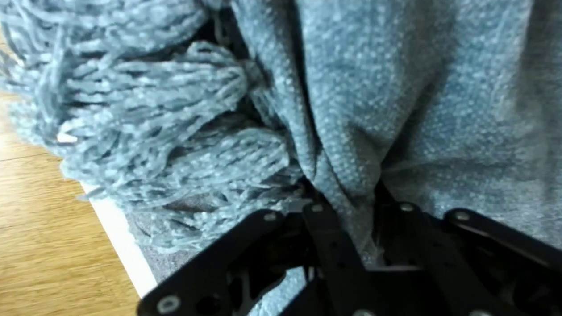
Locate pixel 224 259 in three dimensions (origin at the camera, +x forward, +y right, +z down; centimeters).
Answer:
(9.7, -1.7, 3.0)

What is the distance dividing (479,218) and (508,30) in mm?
65

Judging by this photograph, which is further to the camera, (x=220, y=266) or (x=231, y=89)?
(x=231, y=89)

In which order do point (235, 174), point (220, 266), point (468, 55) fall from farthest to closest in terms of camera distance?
point (235, 174), point (468, 55), point (220, 266)

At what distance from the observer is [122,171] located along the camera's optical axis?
13.8cm

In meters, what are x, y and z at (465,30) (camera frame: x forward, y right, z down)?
(0.111, 0.063, -0.043)

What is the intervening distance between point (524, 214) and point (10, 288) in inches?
36.82

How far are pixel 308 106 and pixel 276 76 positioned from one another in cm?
1.6

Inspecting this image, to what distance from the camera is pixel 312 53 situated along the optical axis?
0.110m

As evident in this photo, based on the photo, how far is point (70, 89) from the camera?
0.124 meters

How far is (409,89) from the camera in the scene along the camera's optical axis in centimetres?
11.6

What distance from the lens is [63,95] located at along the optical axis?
0.125m

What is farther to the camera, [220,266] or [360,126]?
[360,126]

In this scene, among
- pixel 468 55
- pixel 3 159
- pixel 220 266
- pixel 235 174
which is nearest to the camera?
pixel 220 266

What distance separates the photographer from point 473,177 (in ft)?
0.471

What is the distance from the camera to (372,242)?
0.144 meters

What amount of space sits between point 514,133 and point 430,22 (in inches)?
2.47

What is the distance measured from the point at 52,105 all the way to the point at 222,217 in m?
0.083

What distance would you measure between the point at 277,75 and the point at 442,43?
5.9 centimetres

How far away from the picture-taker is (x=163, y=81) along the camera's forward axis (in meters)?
0.120

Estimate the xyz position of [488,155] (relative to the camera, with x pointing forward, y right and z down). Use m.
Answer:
(0.138, 0.088, -0.001)

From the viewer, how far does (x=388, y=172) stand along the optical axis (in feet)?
0.500

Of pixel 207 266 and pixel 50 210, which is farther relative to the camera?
pixel 50 210
